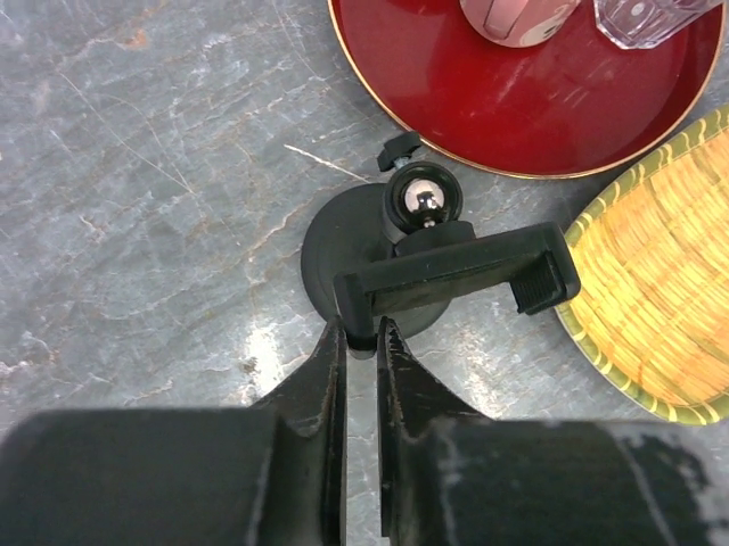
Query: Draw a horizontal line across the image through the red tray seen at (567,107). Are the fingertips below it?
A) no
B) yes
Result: B
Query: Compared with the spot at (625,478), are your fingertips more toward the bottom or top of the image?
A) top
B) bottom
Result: A
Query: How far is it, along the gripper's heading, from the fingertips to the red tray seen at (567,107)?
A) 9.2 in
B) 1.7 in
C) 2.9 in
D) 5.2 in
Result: A
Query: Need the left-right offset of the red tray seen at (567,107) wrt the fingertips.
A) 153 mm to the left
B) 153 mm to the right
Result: B
